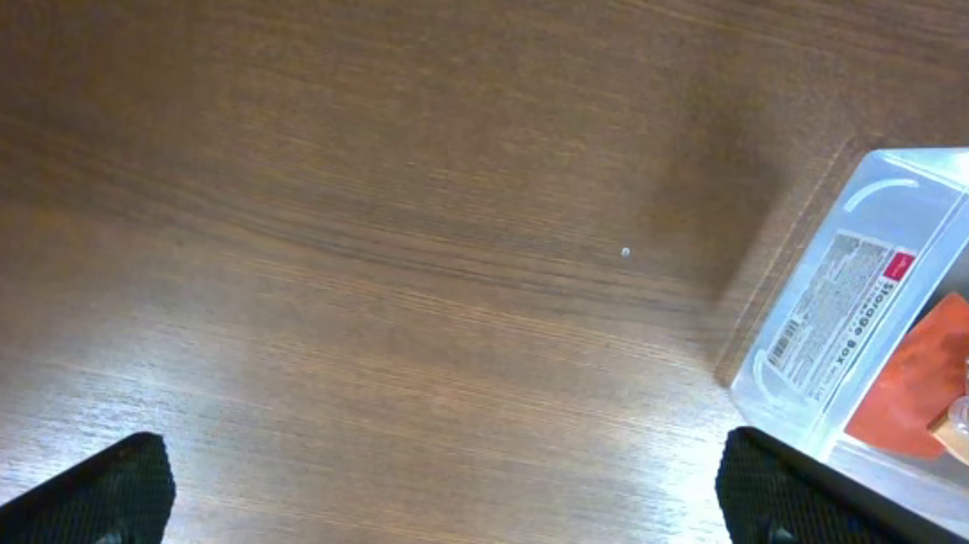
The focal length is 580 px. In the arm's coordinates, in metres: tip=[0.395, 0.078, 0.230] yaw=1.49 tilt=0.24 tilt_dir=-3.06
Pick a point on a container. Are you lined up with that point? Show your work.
Container: pixel (914, 239)
Spot straight below the gripper: (465, 225)
Error right in the picture ~ 0.193 m
Error up in the picture ~ 0.011 m (measured parallel to the ground, though from here the point appears below the landing spot)
Picture right, in the arm's axes = (cos(yaw), sin(yaw)) = (cos(1.49), sin(1.49)) = (0.081, 0.997)
Picture up, in the arm's axes = (-sin(yaw), cos(yaw)) = (-0.997, 0.081)
Move = error right * picture right + error up * picture up = 0.193 * (0.081, 0.997) + 0.011 * (-0.997, 0.081) = (0.005, 0.193) m
Goal = tip + move = (0.395, 0.078) + (0.005, 0.193) = (0.400, 0.271) m
Distance to move = sqrt(0.005**2 + 0.193**2) = 0.193 m
Lined up (within 0.02 m)? 0.193 >= 0.02, so no
